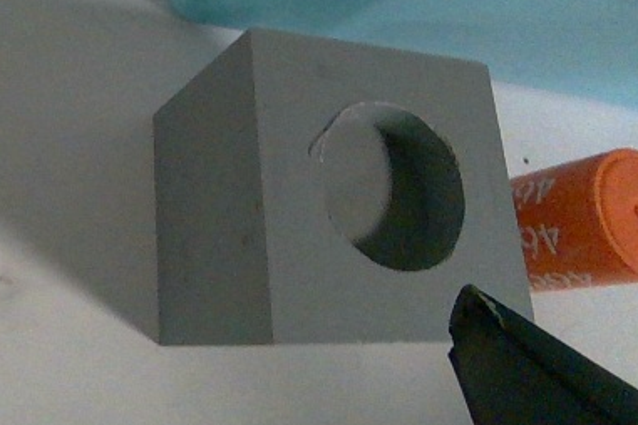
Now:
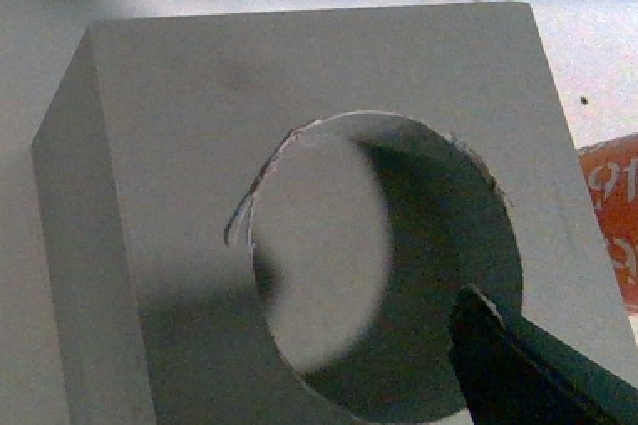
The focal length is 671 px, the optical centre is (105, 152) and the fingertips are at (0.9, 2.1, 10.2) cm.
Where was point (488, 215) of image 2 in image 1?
[449, 176]
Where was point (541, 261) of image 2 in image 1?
[476, 207]
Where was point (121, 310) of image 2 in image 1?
[243, 182]
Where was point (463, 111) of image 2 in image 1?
[442, 115]
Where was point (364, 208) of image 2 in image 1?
[379, 164]
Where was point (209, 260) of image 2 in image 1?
[300, 159]
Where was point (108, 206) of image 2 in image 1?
[245, 124]
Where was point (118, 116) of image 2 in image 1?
[261, 74]
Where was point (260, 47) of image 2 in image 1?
[337, 58]
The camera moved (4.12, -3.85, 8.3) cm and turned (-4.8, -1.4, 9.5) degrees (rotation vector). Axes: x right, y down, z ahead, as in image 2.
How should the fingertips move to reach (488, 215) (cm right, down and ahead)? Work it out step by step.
In image 1: (449, 176)
Lens distortion: small
With the camera's turn undone = (449, 176) rotated by (4.8, 1.4, -9.5) degrees = (466, 60)
Shift in y = 60 - 215 = -155 px
Pixels from centre = 60 - 152 = -92 px
Depth = (focal length · move down - pixels from centre · move ahead) / shift = (671 · (-3.85) - (-92) · 8.3) / (-155) = (-2583.35 - (-763.6)) / (-155) = -1819.75 / (-155) = 11.7 cm
Right of the camera = (x - centre x) · depth / focal length = (488 - 105) · 11.7 / 671 = 6.7 cm
Down from the camera = (y - centre y) · depth / focal length = (215 - 152) · 11.7 / 671 = 1.1 cm
Offset = (right, down, depth) - fingertips = (6.7, 1.1, 11.7) - (0.9, 2.1, 10.2) = (5.8, -1.0, 1.5) cm
Would closing now pinch that exact spot? no
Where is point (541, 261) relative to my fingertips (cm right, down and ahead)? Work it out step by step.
In image 1: (476, 207)
Lens distortion: small
With the camera's turn undone = (476, 207) rotated by (4.8, 1.4, -9.5) degrees = (497, 87)
Shift in y = 87 - 261 = -174 px
Pixels from centre = 87 - 152 = -65 px
Depth = (focal length · move down - pixels from centre · move ahead) / shift = (671 · (-3.85) - (-65) · 8.3) / (-174) = (-2583.35 - (-539.5)) / (-174) = -2043.85 / (-174) = 11.7 cm
Right of the camera = (x - centre x) · depth / focal length = (541 - 105) · 11.7 / 671 = 7.6 cm
Down from the camera = (y - centre y) · depth / focal length = (261 - 152) · 11.7 / 671 = 1.9 cm
Offset = (right, down, depth) - fingertips = (7.6, 1.9, 11.7) - (0.9, 2.1, 10.2) = (6.7, -0.2, 1.5) cm
Would closing now pinch that exact spot? no
